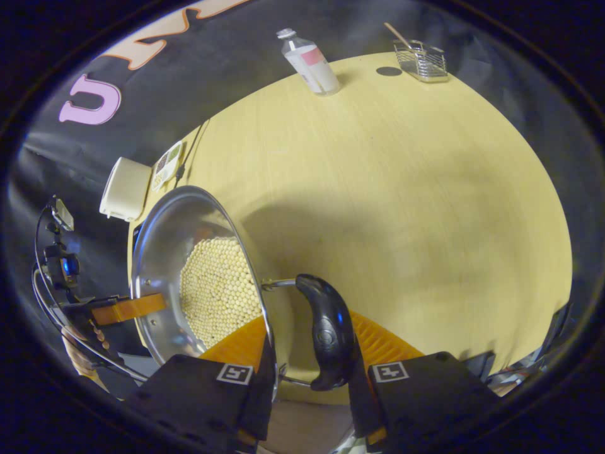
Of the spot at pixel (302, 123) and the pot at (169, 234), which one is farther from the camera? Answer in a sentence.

Given the pot at (169, 234) and the spot at pixel (302, 123), the farther one from the lens is the spot at pixel (302, 123).

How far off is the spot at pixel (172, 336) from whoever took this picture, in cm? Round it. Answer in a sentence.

The distance between the lens and the spot at pixel (172, 336) is 22 centimetres.

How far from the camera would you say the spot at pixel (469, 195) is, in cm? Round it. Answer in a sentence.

The spot at pixel (469, 195) is at a depth of 19 centimetres.

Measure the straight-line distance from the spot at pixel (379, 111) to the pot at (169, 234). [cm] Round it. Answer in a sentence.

Between the spot at pixel (379, 111) and the pot at (169, 234), the distance is 38 centimetres.

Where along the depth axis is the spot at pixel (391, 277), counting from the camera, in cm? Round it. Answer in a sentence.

The z-distance from the camera to the spot at pixel (391, 277) is 21 centimetres.

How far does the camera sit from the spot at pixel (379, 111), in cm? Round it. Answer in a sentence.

The spot at pixel (379, 111) appears at a camera distance of 27 centimetres.

